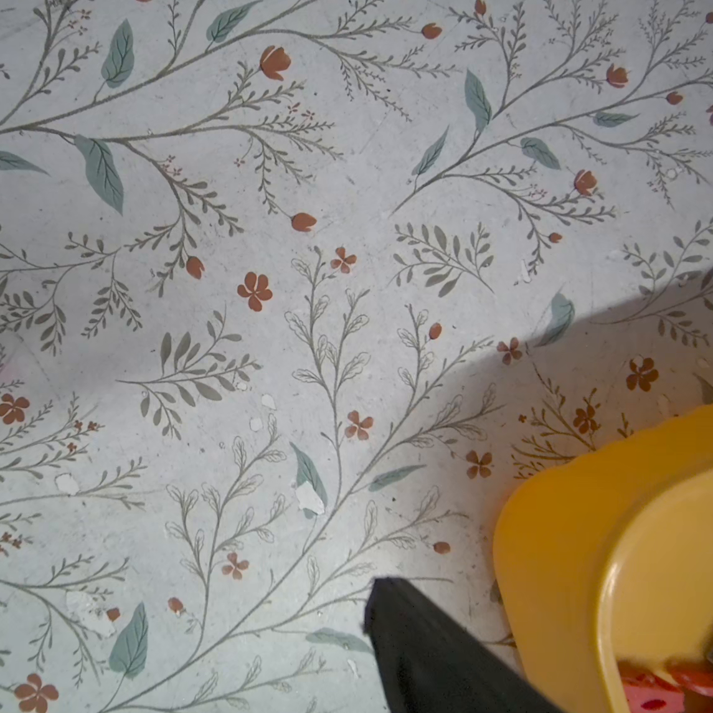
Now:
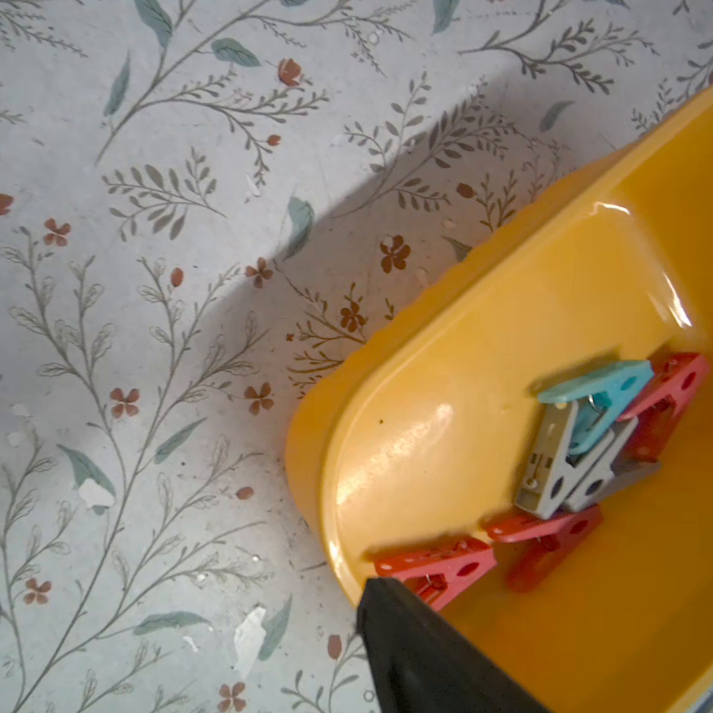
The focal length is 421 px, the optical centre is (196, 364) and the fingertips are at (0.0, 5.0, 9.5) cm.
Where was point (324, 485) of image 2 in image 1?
[602, 581]
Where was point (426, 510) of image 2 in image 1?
[624, 633]
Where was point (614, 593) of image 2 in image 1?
out of view
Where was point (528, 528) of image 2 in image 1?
out of view
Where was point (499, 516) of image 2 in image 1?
[687, 664]
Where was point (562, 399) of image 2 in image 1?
out of view
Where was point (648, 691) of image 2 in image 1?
out of view
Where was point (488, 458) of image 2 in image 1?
[691, 603]
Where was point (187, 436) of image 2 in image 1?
[404, 475]
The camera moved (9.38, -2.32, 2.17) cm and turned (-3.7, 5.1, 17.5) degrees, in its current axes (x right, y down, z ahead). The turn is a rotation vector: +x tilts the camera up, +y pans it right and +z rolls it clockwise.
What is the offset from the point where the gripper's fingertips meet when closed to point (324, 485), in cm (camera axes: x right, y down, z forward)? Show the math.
Same point in image 1: (602, 581)
Lens distortion: small
Without the rotation = (602, 581) rotated by (3.7, -5.1, -17.5) degrees = (565, 420)
Parallax in x = 565 − 324 = 241 px
Pixels from centre = 565 − 196 = 369 px
Depth = (focal length × move right − pixels from centre × move ahead) / parallax = (421 × 9.38 − 369 × 2.17) / 241 = (3948.98 − 800.73) / 241 = 3148.25 / 241 = 13.1 cm
Right of the camera ≈ 4.0 cm
Down from the camera ≈ 3.5 cm
Offset = (right, down, depth) − fingertips = (4.0, 3.5, 13.1) − (0.0, 5.0, 9.5) = (4.0, -1.5, 3.6) cm
Between the fingers? no
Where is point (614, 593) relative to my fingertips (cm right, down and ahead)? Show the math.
Same point in image 1: out of view, so can't triangulate
Estimated depth ≈ 19.1 cm
Right of the camera ≈ 19.1 cm
Down from the camera ≈ 9.8 cm
Offset = (right, down, depth) − fingertips = (19.1, 9.8, 19.1) − (0.0, 5.0, 9.5) = (19.1, 4.8, 9.6) cm
Between the fingers? no
